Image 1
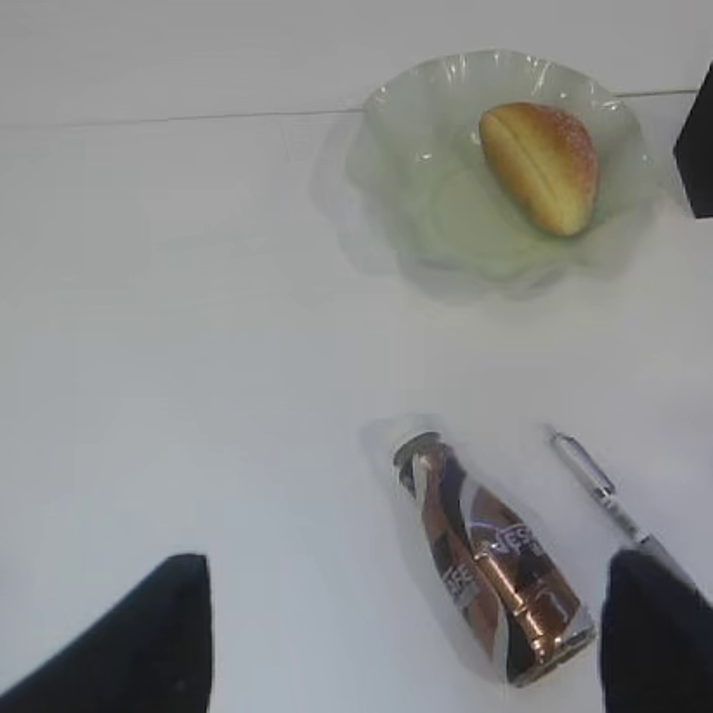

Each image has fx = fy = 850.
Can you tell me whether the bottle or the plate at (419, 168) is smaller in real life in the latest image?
the bottle
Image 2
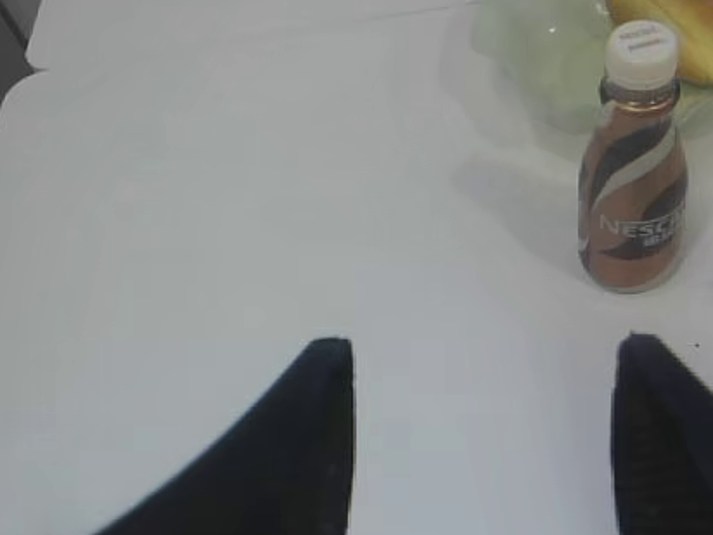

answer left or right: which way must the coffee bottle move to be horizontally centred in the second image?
left
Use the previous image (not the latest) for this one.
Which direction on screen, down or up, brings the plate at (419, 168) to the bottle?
down
